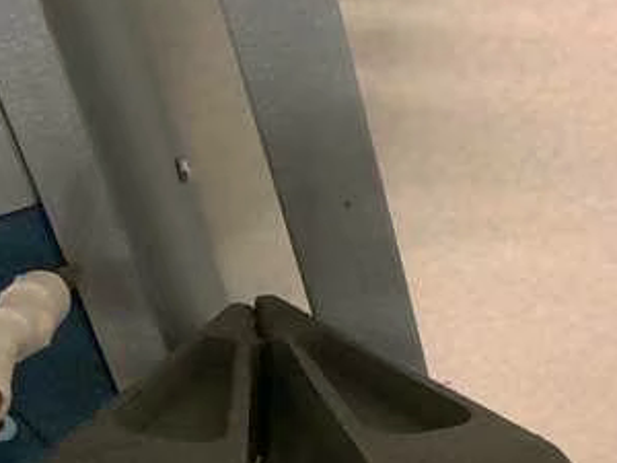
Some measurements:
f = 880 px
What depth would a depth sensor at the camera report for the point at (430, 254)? 220 mm
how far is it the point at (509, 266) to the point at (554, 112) 41 mm
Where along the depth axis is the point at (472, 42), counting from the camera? 196 mm
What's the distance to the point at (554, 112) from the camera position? 205 mm
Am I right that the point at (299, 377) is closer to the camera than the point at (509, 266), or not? yes
